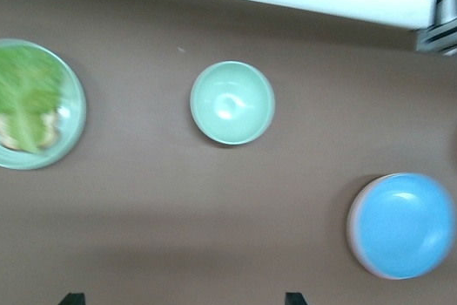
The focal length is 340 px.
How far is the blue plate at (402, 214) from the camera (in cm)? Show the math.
Actual span ~ 20.2 cm
Edges: (402, 173), (402, 278)
Apparent span = 278 - 173 = 105 px
Distance = focal length * actual span / apparent span = 340 * 20.2 / 105 = 65.4 cm
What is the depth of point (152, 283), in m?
0.598
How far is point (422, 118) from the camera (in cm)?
66.2
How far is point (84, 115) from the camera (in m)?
0.567
